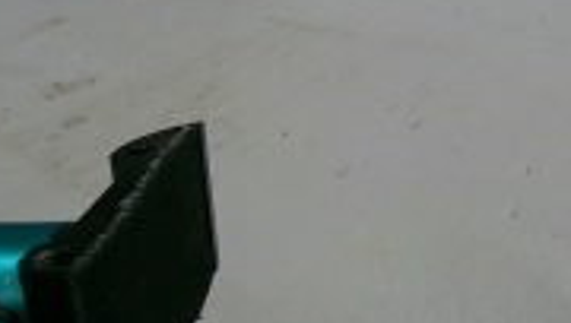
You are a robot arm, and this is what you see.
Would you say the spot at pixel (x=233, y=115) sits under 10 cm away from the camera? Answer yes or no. no
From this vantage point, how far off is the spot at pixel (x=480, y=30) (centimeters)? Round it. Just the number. 27
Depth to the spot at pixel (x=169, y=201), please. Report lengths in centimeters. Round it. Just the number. 9
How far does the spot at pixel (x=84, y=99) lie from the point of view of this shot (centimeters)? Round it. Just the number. 28
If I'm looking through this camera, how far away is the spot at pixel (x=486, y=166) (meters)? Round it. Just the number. 0.20
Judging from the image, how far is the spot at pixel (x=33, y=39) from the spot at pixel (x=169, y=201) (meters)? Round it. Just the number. 0.27
